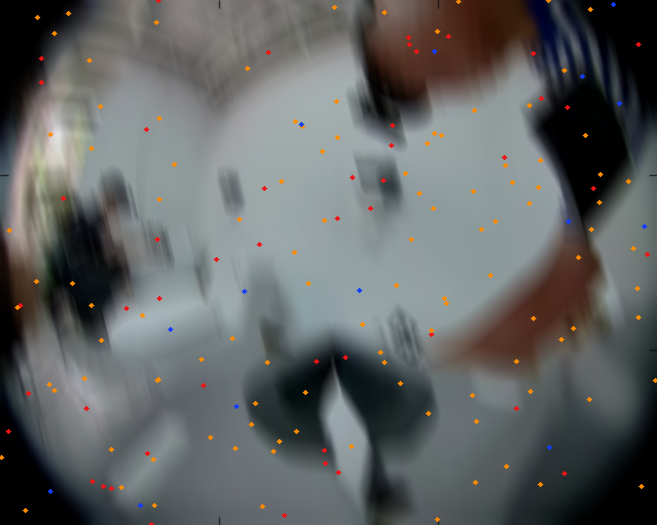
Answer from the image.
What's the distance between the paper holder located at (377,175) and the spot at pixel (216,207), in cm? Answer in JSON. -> {"value_cm": 154.7}
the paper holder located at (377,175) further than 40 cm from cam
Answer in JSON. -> {"value": true}
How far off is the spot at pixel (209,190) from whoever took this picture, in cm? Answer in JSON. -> {"value_cm": 136.9}
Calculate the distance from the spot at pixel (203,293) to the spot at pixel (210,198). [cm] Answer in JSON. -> {"value_cm": 131.7}
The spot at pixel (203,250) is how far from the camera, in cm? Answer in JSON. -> {"value_cm": 145.6}
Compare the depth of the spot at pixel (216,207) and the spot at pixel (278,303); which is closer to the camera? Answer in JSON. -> {"value": "spot at pixel (278,303)"}
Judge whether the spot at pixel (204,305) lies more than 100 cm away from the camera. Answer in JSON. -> {"value": false}
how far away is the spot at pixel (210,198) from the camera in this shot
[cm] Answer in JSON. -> {"value_cm": 134.1}
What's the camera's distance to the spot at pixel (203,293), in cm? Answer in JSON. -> {"value_cm": 59.5}
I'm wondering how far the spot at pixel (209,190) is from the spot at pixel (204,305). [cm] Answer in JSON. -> {"value_cm": 155.0}
